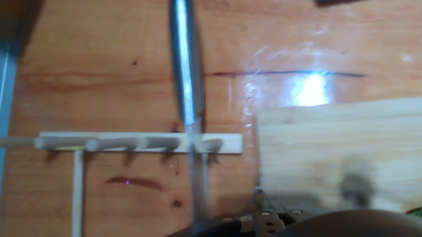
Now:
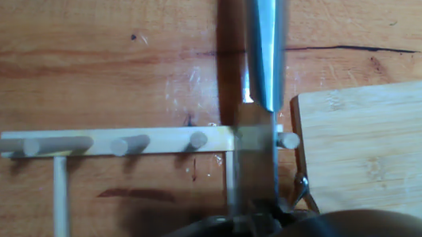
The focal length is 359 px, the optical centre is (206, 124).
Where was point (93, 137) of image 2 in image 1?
[99, 138]
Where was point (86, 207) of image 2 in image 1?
[97, 189]
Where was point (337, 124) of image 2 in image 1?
[287, 135]
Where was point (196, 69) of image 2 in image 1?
hidden
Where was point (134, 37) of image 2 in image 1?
[135, 63]
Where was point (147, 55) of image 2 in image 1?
[145, 76]
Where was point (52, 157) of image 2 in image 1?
[73, 151]
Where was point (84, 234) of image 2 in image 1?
[95, 209]
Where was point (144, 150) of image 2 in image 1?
[135, 149]
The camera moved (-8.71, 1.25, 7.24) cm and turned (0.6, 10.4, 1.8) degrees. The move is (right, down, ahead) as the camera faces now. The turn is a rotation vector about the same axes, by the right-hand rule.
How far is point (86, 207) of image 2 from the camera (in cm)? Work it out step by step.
Match in image 1: (97, 189)
Lens distortion: small
Without the rotation = (97, 189) rotated by (-0.6, -10.4, -1.8) degrees = (23, 203)
Disparity in x = 23 − 86 = -63 px
Pixels from centre = 23 − 206 = -183 px
Depth = (focal length × move right − pixels from centre × move ahead) / disparity = (359 × (-8.71) − (-183) × 7.24) / (-63) = (-3126.89 − (-1324.92)) / (-63) = -1801.97 / (-63) = 28.6 cm
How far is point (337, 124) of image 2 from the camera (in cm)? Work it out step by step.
Match in image 1: (287, 135)
Lens distortion: small
Without the rotation = (287, 135) rotated by (-0.6, -10.4, -1.8) degrees = (221, 137)
Disparity in x = 221 − 337 = -116 px
Pixels from centre = 221 − 206 = 15 px
Depth = (focal length × move right − pixels from centre × move ahead) / disparity = (359 × (-8.71) − 15 × 7.24) / (-116) = (-3126.89 − 108.6) / (-116) = -3235.49 / (-116) = 27.9 cm
